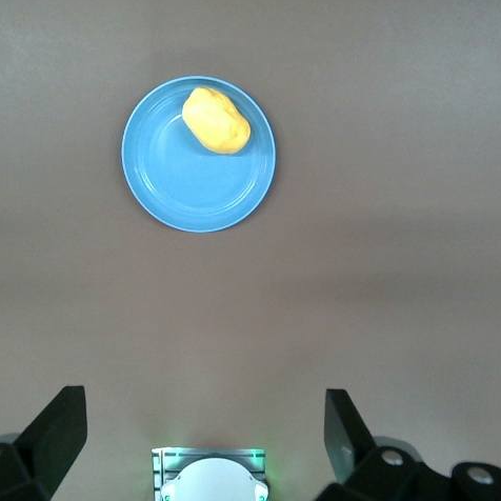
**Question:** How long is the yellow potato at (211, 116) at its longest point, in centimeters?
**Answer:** About 8.6 cm.

